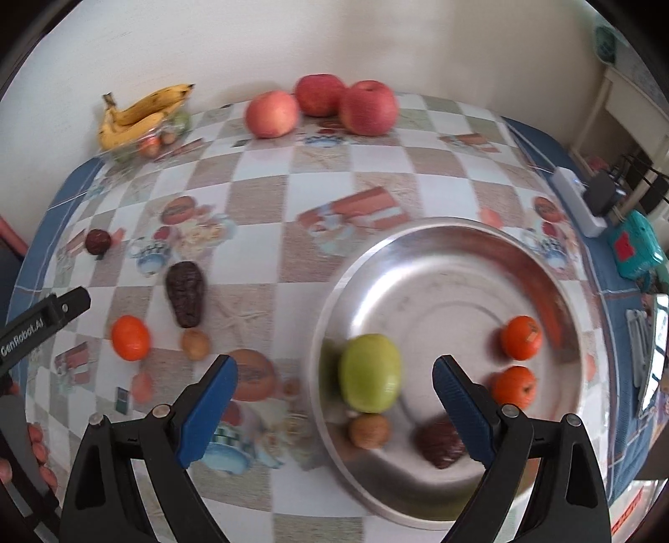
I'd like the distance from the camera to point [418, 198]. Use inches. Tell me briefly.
Point [418, 198] is at a depth of 9.1 in.

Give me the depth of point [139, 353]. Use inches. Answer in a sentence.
The distance from the camera to point [139, 353] comes out to 6.4 in.

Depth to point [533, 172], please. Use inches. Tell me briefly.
From the lens, point [533, 172] is about 10.4 in away.

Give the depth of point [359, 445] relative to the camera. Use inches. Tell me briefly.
Looking through the camera, point [359, 445] is about 5.4 in away.

